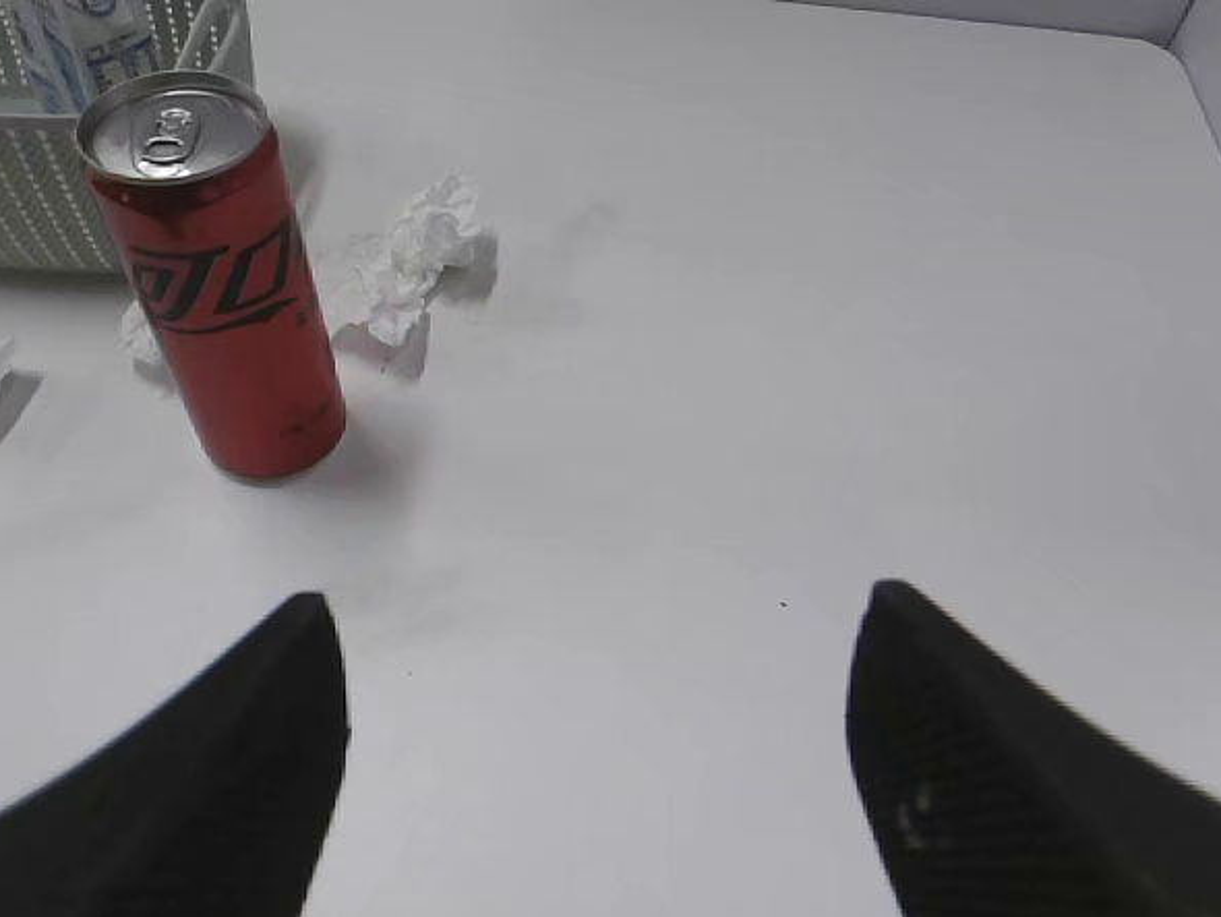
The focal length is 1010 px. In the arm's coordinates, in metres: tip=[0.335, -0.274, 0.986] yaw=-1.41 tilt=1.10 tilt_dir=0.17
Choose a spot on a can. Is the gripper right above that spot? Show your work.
Can: pixel (181, 145)
Spot straight below the gripper: below the picture
Offset right in the picture ≈ -0.116 m
Offset up in the picture ≈ 0.194 m
Picture right, in the arm's axes = (cos(yaw), sin(yaw)) = (cos(-1.41), sin(-1.41)) = (0.160, -0.987)
Picture up, in the arm's axes = (-sin(yaw), cos(yaw)) = (0.987, 0.160)
Move = offset right × picture right + offset up × picture up = -0.116 × (0.160, -0.987) + 0.194 × (0.987, 0.160) = (0.173, 0.146) m
Target = tip + move = (0.335, -0.274) + (0.173, 0.146) = (0.508, -0.128) m
Length of the move = √(0.173² + 0.146²) = 0.226 m
Lined up (within 0.02 m)? 0.226 ≥ 0.02, so no
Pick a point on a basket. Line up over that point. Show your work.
Basket: pixel (23, 212)
Spot straight below the gripper: below the picture
Offset right in the picture ≈ -0.226 m
Offset up in the picture ≈ 0.278 m
Picture right, in the arm's axes = (cos(yaw), sin(yaw)) = (cos(-1.41), sin(-1.41)) = (0.160, -0.987)
Picture up, in the arm's axes = (-sin(yaw), cos(yaw)) = (0.987, 0.160)
Move = offset right × picture right + offset up × picture up = -0.226 × (0.160, -0.987) + 0.278 × (0.987, 0.160) = (0.238, 0.268) m
Target = tip + move = (0.335, -0.274) + (0.238, 0.268) = (0.573, -0.006) m
Length of the move = √(0.238² + 0.268²) = 0.358 m
Lined up before the move (within 0.02 m)? 0.358 ≥ 0.02, so no
